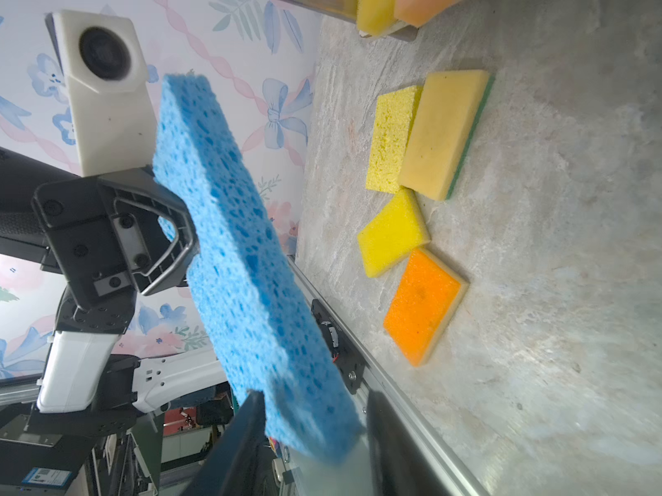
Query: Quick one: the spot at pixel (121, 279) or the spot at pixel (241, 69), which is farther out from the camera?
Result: The spot at pixel (241, 69) is more distant.
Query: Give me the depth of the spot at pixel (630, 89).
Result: It's about 19.3 centimetres away.
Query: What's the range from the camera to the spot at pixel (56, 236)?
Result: Roughly 14.0 centimetres from the viewpoint.
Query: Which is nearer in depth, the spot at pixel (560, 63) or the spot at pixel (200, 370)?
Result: The spot at pixel (560, 63), by the look of it.
